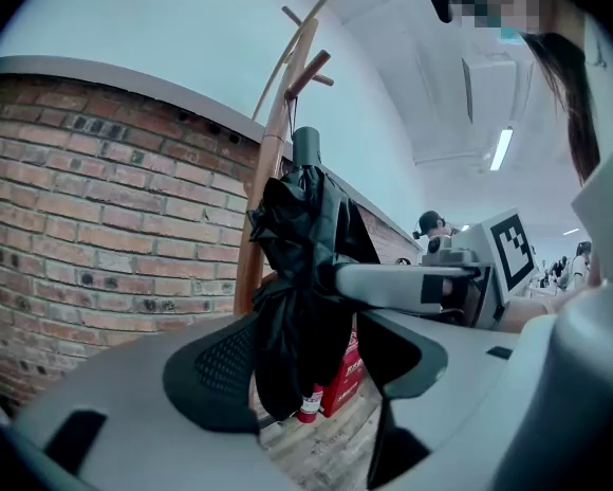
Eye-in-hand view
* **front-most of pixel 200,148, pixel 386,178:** pixel 200,148
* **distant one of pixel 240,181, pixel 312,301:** pixel 240,181
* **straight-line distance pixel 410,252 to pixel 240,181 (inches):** 124.4
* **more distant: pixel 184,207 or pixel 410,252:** pixel 410,252
